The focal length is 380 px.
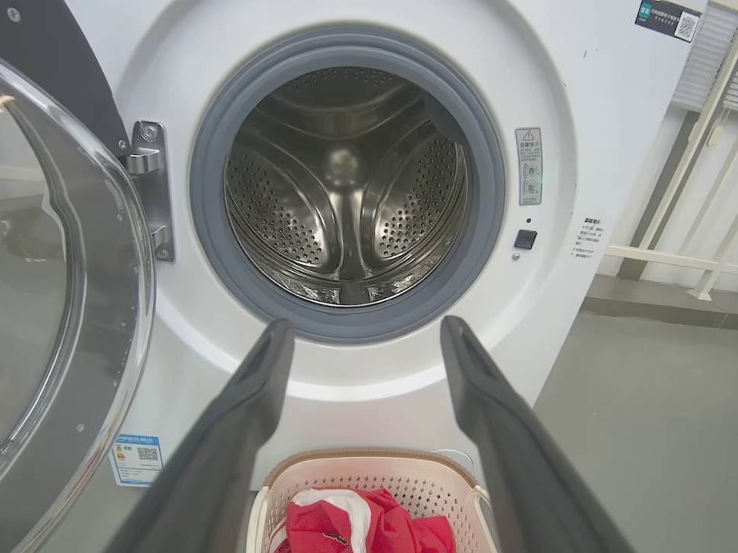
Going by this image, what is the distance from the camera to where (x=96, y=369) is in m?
0.280

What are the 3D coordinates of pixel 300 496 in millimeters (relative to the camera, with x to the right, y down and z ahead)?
(-84, 276, 450)

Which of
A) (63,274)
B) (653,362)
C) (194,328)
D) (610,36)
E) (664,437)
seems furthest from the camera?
(653,362)

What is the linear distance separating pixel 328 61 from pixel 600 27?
25.3 cm

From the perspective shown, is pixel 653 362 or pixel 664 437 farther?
pixel 653 362

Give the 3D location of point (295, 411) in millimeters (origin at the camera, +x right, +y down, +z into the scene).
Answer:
(-99, 188, 505)

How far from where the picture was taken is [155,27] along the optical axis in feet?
1.063

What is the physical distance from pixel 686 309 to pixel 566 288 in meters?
1.400

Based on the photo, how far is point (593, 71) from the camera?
1.189 ft

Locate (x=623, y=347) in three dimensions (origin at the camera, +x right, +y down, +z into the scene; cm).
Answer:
(88.0, 24.7, 125.6)

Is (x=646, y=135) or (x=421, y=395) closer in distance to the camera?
(x=646, y=135)

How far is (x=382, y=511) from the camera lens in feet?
1.347

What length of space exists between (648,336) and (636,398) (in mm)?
474

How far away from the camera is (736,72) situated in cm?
119.5

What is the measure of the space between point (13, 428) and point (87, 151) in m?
0.212

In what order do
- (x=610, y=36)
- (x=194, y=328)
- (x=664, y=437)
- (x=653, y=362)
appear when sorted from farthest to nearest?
1. (x=653, y=362)
2. (x=664, y=437)
3. (x=194, y=328)
4. (x=610, y=36)

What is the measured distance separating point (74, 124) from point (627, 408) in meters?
1.214

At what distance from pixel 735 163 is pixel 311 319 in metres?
1.720

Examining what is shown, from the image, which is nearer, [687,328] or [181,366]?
[181,366]

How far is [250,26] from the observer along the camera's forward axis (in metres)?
0.343

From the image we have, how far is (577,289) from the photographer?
0.464 meters

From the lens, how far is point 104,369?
0.276m

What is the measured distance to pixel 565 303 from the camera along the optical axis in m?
0.471
